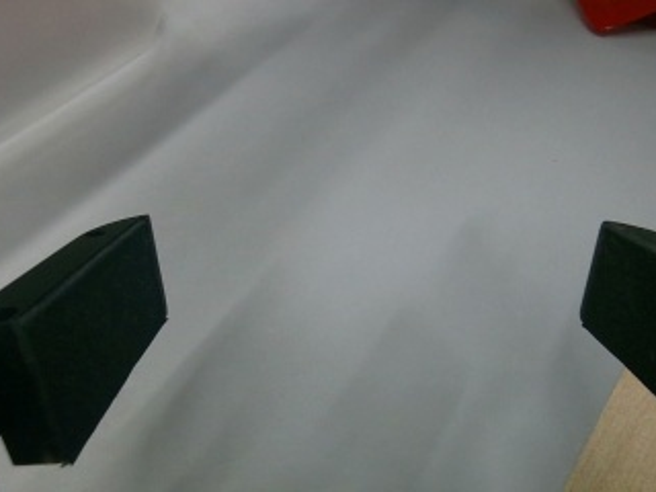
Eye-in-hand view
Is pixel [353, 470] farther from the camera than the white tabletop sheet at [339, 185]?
No
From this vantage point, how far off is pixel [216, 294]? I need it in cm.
12.9
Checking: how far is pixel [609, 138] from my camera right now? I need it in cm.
16.0
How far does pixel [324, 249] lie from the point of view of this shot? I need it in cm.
13.7
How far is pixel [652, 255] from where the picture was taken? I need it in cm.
7.3
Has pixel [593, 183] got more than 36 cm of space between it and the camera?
No
